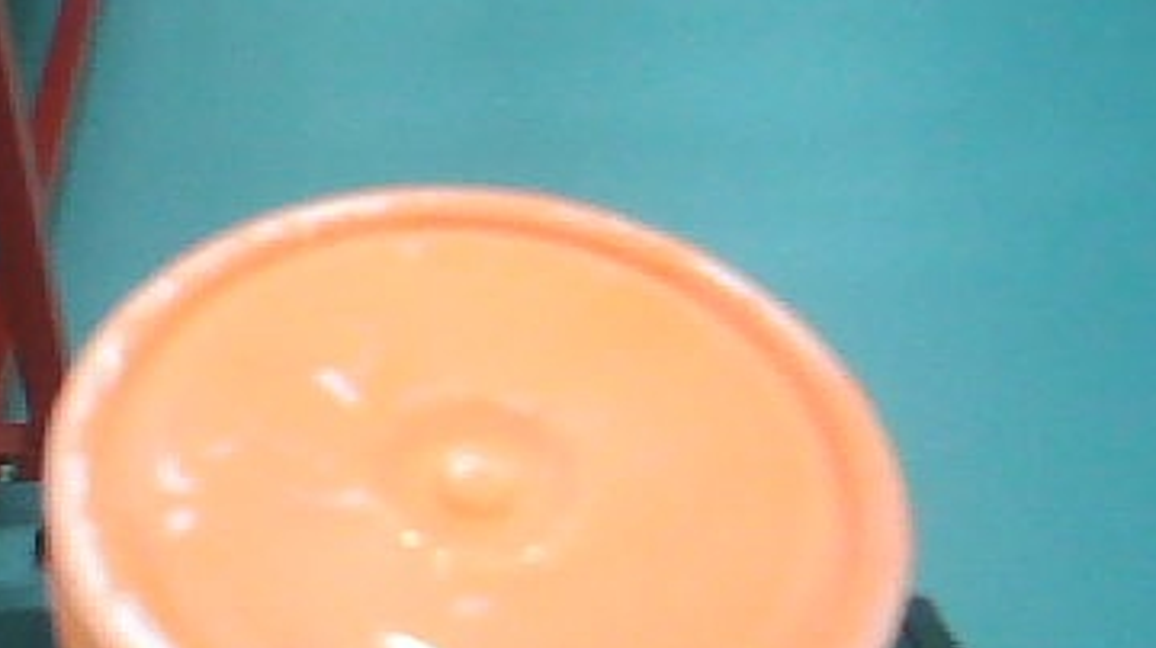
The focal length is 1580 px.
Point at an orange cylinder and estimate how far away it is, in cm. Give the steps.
Pixel: (476, 524)
Opposite edges: (59, 641), (891, 641)
Apparent size = 891 − 59 = 832 px
Real size ≈ 4.5 cm
Depth = focal length × real size / apparent size = 1580 × 4.5 / 832 = 8.5 cm
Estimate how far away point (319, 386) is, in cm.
9.7
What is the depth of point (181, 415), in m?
0.094
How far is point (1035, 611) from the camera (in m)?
1.454
